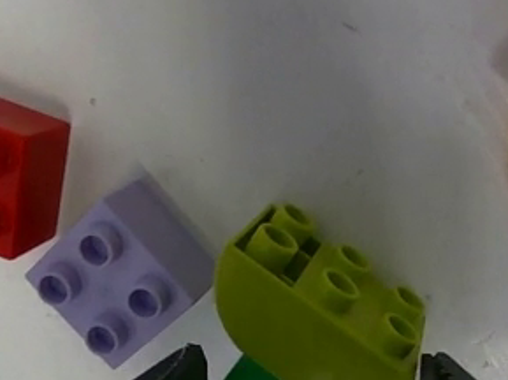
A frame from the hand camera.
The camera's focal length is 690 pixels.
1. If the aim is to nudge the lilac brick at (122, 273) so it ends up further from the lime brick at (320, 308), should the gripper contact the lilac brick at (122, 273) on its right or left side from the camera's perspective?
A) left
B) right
B
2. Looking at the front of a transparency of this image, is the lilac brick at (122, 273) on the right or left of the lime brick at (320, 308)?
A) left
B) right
A
